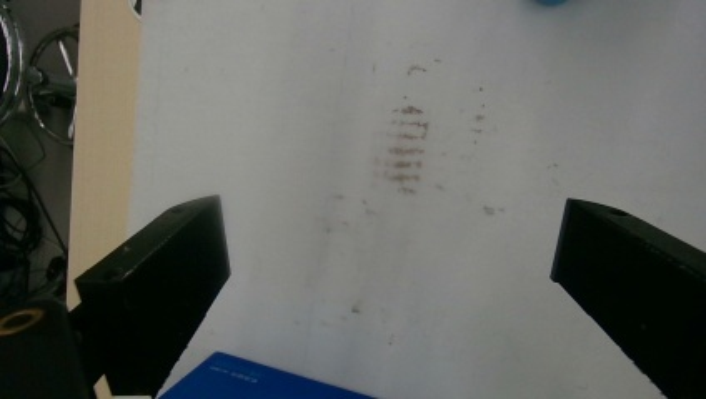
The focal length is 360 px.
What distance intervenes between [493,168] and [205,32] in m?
0.282

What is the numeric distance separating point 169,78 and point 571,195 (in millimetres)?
368

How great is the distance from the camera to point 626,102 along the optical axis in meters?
0.266

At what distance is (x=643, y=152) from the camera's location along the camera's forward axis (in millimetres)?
267

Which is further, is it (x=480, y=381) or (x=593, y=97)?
(x=480, y=381)

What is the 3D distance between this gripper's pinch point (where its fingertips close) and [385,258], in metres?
0.206

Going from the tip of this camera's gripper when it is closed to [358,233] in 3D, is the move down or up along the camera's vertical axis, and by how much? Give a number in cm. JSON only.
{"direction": "down", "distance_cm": 2.2}

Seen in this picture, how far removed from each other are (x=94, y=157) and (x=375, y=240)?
31.8 centimetres

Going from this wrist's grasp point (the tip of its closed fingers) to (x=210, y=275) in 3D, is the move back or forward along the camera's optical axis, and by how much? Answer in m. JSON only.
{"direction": "back", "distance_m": 0.026}

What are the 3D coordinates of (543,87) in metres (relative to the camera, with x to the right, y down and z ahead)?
(0.146, -0.087, 0.277)

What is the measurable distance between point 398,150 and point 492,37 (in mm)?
113

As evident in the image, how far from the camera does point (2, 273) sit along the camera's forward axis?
1230 millimetres

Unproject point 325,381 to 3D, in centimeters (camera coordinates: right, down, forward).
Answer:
(-2.6, 17.0, 33.7)

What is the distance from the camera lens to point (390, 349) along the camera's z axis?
0.321 meters

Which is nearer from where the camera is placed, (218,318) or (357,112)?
(357,112)

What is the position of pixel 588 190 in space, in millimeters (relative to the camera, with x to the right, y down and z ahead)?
(181, -7, 277)

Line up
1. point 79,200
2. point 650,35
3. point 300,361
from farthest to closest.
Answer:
1. point 79,200
2. point 300,361
3. point 650,35

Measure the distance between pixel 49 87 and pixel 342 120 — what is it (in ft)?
4.327

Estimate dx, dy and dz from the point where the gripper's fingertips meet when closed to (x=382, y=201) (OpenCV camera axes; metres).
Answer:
(0.015, -0.006, 0.196)

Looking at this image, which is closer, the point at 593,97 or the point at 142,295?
the point at 142,295

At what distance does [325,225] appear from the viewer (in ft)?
1.056

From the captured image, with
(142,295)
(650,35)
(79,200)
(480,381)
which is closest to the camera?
(142,295)

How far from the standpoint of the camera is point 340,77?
30.8 centimetres

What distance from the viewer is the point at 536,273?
29.0cm

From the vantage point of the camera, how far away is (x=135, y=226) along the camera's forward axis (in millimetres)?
365

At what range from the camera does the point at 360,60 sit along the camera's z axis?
303 mm

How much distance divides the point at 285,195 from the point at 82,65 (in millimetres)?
276
